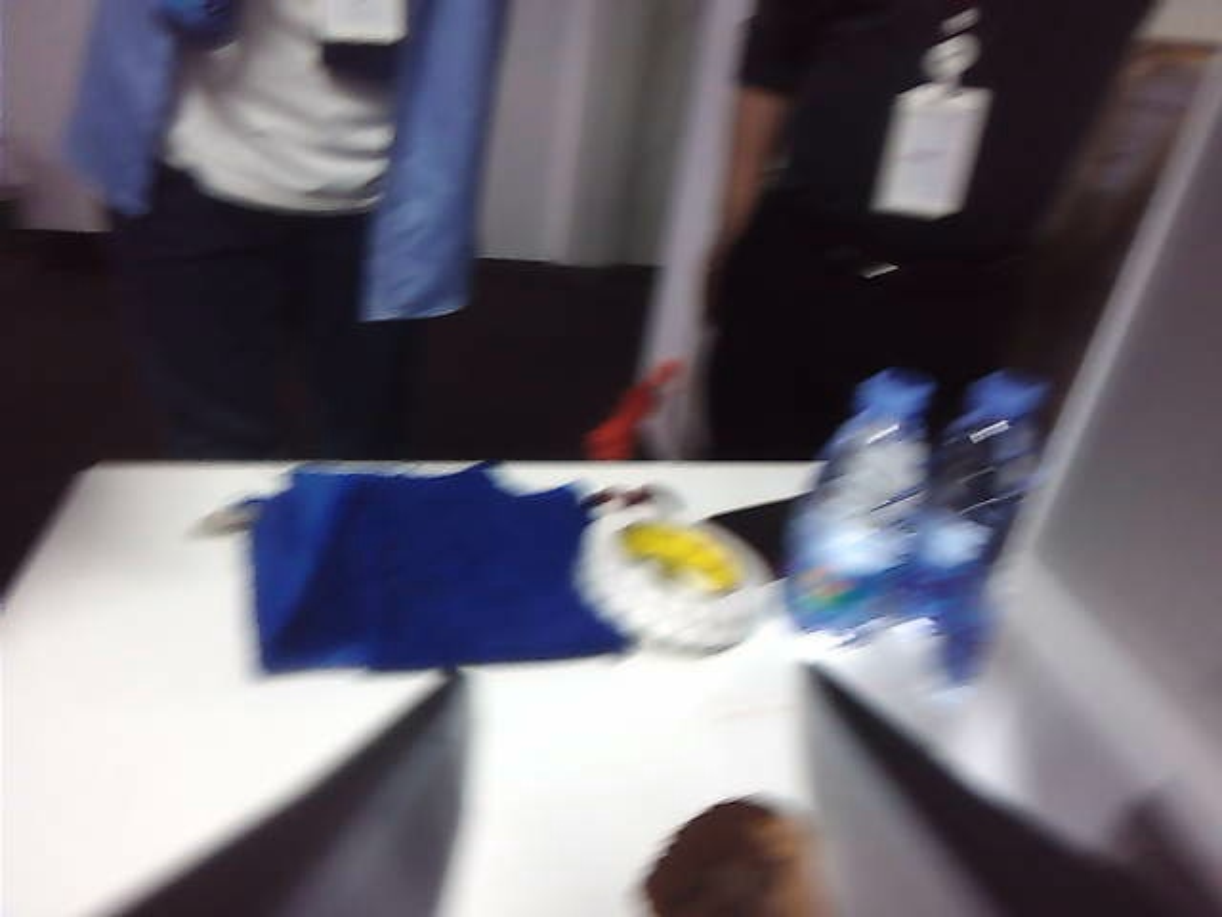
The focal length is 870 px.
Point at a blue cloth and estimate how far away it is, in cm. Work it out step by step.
Location: (384, 572)
Endpoints: (255, 571), (573, 566)
Apparent span = sqrt((573 - 255)**2 + (571 - 566)**2) = 318 px
True span ~ 18.5 cm
Depth = focal length * true span / apparent span = 870 * 18.5 / 318 = 50.6 cm
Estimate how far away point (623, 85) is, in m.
3.187
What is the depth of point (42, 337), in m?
2.496
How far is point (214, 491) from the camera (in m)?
0.589
